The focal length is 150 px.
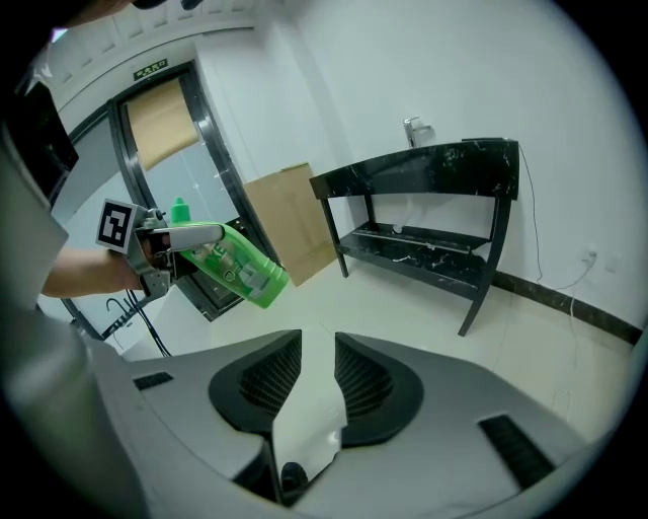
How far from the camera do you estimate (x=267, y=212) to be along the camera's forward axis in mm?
1141

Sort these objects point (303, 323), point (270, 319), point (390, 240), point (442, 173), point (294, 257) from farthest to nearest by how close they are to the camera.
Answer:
point (294, 257), point (270, 319), point (303, 323), point (390, 240), point (442, 173)

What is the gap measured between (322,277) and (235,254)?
1.242 m

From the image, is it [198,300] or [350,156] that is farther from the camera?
[198,300]

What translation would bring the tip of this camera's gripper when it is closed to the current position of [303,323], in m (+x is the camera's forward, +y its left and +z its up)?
(0.923, 0.120, -0.414)

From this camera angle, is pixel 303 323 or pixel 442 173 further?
pixel 303 323

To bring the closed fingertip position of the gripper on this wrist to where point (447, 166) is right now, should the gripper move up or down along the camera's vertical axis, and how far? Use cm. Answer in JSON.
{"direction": "up", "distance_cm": 31.1}

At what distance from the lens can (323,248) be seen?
4.893 feet

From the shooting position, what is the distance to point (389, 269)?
78.4cm

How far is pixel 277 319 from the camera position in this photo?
113.5cm

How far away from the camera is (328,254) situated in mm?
1541

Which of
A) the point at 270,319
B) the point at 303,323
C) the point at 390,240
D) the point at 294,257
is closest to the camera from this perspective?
the point at 390,240

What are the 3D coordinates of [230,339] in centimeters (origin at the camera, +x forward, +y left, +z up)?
(108.5, 76.2, -68.1)

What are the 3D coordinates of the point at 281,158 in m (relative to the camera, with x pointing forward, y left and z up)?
(1.107, 0.322, 0.817)

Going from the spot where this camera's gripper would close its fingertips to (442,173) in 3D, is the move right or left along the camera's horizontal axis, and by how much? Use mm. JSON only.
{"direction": "right", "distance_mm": 363}

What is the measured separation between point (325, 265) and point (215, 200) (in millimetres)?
1232

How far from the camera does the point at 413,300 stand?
87.8 cm

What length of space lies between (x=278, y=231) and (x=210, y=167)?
0.893 metres

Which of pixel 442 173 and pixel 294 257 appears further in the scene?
pixel 294 257

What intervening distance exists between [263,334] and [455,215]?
1532 millimetres

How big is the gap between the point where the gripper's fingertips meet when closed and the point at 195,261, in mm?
208

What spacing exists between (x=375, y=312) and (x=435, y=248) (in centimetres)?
52.5

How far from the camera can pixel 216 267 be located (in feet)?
0.677

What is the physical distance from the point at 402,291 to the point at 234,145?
1.612 meters

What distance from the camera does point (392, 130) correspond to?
0.735 metres

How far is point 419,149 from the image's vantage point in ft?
1.162

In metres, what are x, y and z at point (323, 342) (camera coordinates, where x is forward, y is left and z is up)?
(0.860, -0.014, -0.511)
